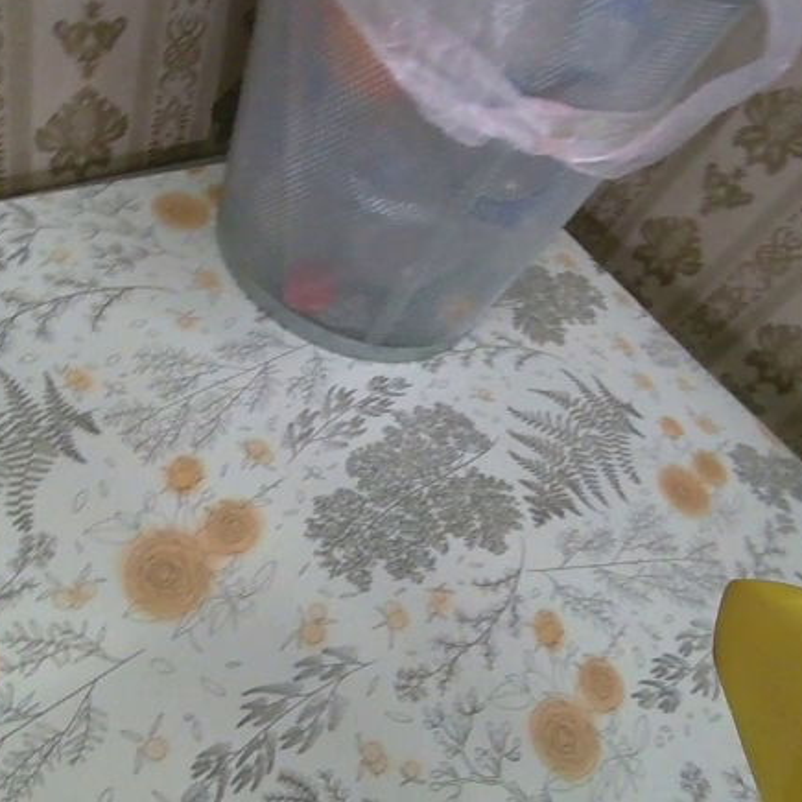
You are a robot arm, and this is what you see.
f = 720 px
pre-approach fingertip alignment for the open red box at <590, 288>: no open red box in view
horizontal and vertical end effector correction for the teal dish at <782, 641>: not in this picture
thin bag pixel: <697, 93>
